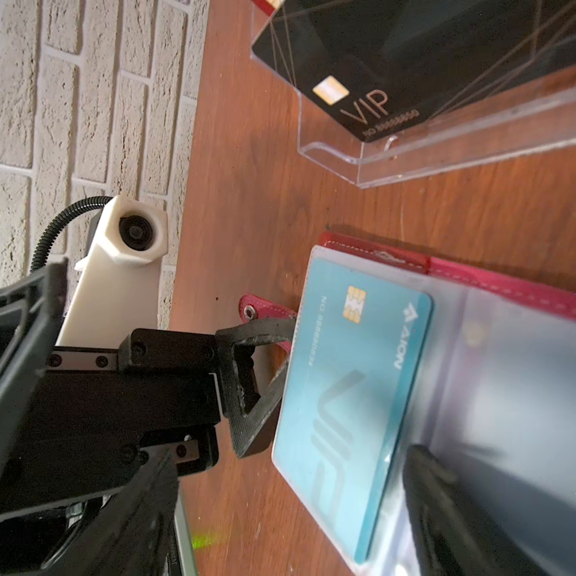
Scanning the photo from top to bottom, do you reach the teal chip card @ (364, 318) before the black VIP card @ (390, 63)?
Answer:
no
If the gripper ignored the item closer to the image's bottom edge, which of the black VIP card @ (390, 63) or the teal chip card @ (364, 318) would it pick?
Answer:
the black VIP card
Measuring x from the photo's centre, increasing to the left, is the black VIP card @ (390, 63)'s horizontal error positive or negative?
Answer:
negative
